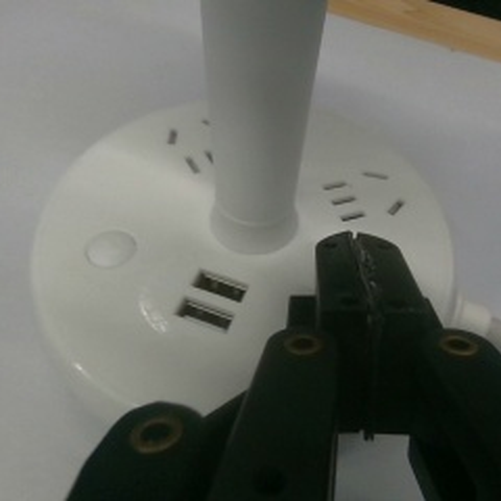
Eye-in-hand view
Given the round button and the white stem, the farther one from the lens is the round button.
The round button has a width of 0.5 inches.
